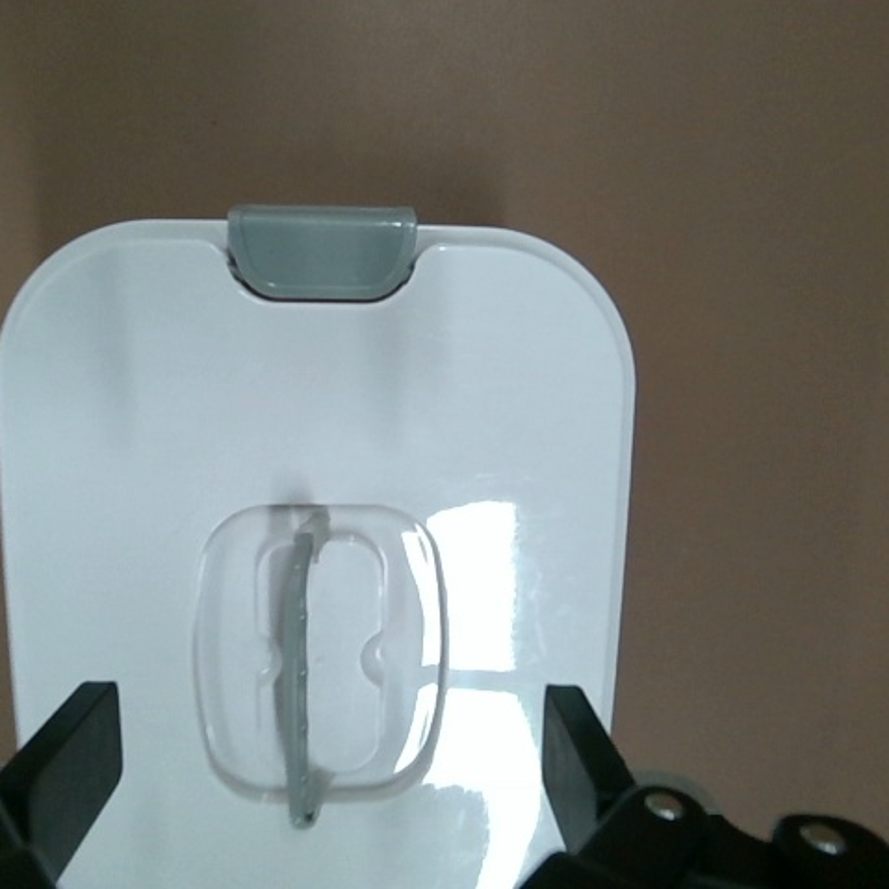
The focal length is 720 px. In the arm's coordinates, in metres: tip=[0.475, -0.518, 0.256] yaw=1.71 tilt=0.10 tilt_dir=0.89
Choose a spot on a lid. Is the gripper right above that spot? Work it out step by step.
Lid: pixel (320, 518)
Spot straight below the gripper: (330, 573)
Gap right in the image ≈ -0.003 m
Gap up in the image ≈ 0.022 m
Image right, in the arm's axes = (cos(yaw), sin(yaw)) = (cos(1.71), sin(1.71)) = (-0.139, 0.990)
Image up, in the arm's axes = (-sin(yaw), cos(yaw)) = (-0.990, -0.139)
Move = gap right * image right + gap up * image up = -0.003 * (-0.139, 0.990) + 0.022 * (-0.990, -0.139) = (-0.021, -0.006) m
Target = tip + move = (0.475, -0.518) + (-0.021, -0.006) = (0.454, -0.524) m
Distance to move = sqrt((-0.021)^2 + (-0.006)^2) = 0.022 m
Lined up (within 0.02 m)? 0.022 >= 0.02, so no
